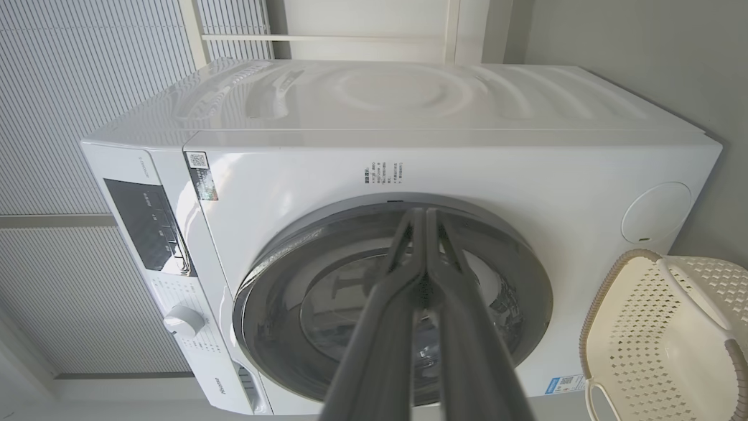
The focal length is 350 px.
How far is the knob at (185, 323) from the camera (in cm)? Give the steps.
Real size ≈ 5.3 cm
Opposite edges: (170, 310), (196, 333)
Size in the image = sqrt((196 - 170)^2 + (333 - 310)^2) = 35 px
Distance = focal length * real size / size in the image = 350 * 5.3 / 35 = 53.0 cm
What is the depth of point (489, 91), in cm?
61.9
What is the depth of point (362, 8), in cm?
121.5
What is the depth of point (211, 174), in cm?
42.2
